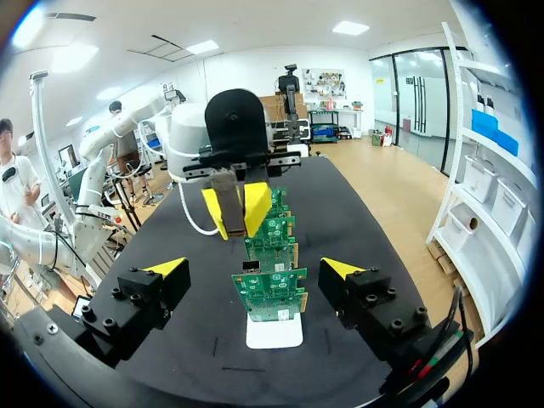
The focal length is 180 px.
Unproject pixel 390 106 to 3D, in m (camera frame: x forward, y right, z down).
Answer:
(2.985, 3.045, -2.157)

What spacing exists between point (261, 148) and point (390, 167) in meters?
2.86

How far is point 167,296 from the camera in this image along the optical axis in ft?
0.23

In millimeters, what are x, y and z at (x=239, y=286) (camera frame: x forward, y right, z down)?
(150, -20, 81)

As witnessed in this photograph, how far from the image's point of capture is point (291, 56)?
3078 millimetres

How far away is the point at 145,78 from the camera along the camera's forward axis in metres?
3.29

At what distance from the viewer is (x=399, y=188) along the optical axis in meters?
1.72

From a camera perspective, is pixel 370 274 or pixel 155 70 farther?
pixel 155 70

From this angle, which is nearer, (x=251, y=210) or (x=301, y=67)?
(x=251, y=210)

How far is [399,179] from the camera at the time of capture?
6.214 feet

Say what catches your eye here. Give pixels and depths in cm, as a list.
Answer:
- optical module [225, 190]: 10.4 cm

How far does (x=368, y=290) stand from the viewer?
0.199 ft

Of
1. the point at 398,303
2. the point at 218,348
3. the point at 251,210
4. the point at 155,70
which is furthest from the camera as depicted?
the point at 155,70

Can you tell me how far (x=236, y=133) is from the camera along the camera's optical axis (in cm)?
19.2

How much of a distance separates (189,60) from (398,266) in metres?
4.95

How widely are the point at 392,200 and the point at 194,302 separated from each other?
2017 mm

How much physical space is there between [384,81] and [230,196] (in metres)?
4.87

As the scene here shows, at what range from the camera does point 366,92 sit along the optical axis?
10.898 feet
